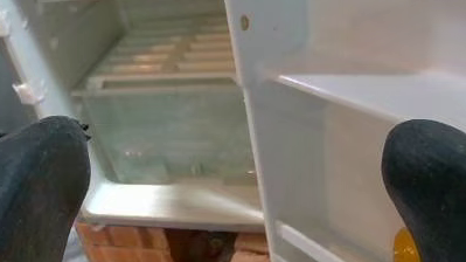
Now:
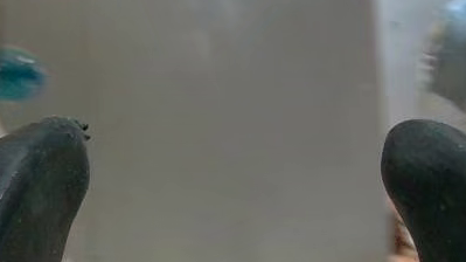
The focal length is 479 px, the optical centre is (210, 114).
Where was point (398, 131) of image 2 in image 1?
on the gripper
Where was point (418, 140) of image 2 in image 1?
on the gripper
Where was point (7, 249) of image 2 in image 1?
on the gripper
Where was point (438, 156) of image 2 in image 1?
on the gripper
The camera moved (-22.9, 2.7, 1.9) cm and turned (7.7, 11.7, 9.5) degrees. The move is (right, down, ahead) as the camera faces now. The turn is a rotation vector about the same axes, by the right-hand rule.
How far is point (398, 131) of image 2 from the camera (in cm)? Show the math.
In image 1: it moves with the camera, so can't triangulate
Depth ≈ 9.8 cm
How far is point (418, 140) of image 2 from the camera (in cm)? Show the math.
In image 1: it moves with the camera, so can't triangulate
Depth ≈ 9.0 cm
